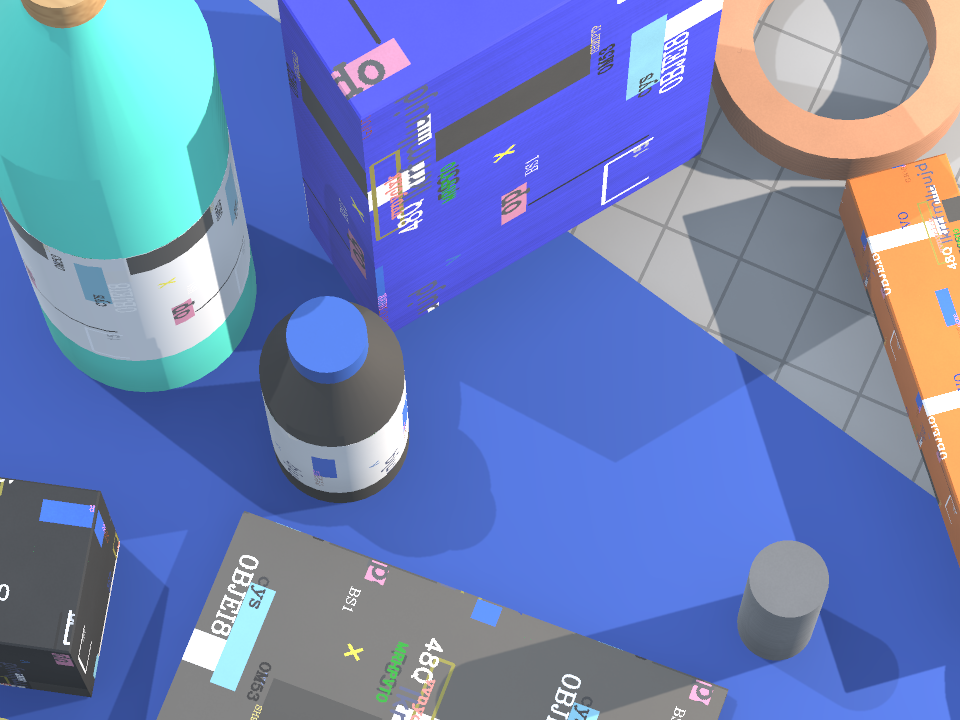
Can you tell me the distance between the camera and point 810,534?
1.38 meters

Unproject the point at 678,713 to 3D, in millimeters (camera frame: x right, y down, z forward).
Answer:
(78, 138, 1347)

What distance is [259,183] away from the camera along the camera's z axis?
143.0 cm

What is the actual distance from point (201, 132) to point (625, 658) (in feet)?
0.96

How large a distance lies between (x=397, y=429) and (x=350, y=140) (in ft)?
0.51

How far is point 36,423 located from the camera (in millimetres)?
1397

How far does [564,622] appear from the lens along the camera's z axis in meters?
1.37

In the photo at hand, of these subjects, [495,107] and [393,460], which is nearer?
[495,107]

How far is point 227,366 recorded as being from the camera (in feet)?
4.61

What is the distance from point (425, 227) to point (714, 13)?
0.14m

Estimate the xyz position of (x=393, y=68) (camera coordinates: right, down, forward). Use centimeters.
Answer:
(-3.0, -10.1, 119.2)

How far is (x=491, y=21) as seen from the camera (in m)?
1.20

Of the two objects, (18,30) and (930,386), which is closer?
(18,30)

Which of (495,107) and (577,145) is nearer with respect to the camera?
(495,107)

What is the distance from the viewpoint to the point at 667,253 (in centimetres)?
142.1

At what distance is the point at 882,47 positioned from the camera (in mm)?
1450

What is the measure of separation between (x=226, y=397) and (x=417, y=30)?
0.834 ft

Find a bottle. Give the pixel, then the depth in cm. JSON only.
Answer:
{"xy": [335, 399], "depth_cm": 128.9}
